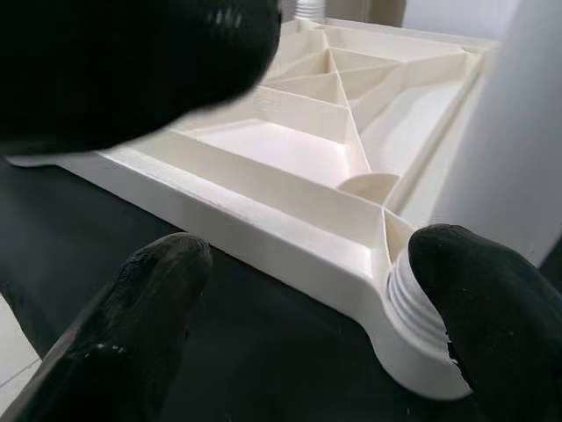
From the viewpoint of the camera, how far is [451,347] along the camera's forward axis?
0.091m

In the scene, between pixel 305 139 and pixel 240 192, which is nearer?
pixel 240 192

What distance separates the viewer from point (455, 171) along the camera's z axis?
0.105 meters

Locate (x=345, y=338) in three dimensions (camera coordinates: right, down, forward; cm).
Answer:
(2.8, 5.7, 15.5)

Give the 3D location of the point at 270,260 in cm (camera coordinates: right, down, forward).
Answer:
(-0.5, 2.6, 17.0)

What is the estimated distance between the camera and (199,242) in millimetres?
97

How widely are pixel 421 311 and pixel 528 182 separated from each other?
0.050m

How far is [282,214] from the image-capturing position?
0.172 metres

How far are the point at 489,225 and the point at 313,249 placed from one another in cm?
7.0

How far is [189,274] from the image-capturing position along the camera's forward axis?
0.083m

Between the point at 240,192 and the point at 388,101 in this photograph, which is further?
the point at 388,101

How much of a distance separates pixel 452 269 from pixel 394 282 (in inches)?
1.74

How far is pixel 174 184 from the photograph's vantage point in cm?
18.7

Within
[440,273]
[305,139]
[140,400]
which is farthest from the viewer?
[305,139]

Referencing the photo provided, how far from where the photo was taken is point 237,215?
0.168 m

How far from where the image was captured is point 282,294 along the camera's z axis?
0.171 meters

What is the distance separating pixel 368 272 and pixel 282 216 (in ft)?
0.160

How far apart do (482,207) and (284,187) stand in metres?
0.087

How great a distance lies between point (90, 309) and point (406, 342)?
0.332 feet

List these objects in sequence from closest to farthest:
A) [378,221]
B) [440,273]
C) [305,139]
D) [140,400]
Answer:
[140,400] < [440,273] < [378,221] < [305,139]

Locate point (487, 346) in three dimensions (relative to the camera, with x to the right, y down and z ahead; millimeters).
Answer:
(39, 27, 68)

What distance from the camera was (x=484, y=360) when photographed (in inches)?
2.62

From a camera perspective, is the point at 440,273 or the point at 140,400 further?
the point at 440,273
